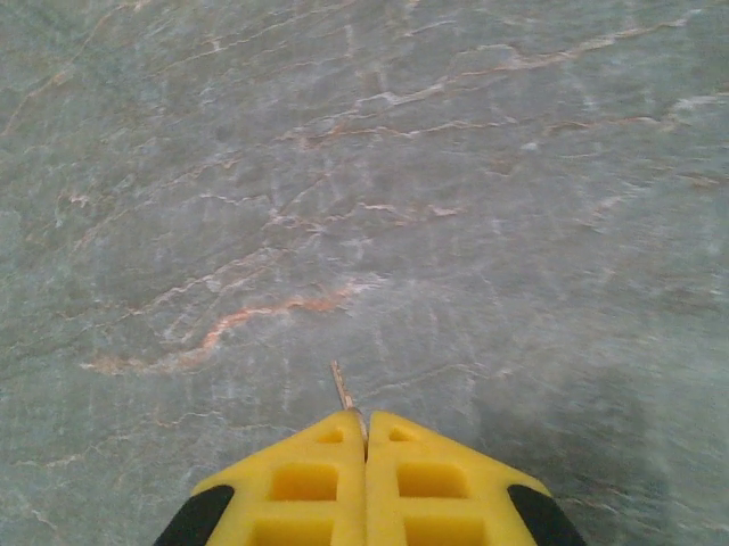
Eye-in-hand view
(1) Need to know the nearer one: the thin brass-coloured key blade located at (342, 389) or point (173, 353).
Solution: The thin brass-coloured key blade located at (342, 389).
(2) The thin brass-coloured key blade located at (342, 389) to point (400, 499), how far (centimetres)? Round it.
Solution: 12 centimetres.
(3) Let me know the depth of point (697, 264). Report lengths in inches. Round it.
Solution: 6 inches.
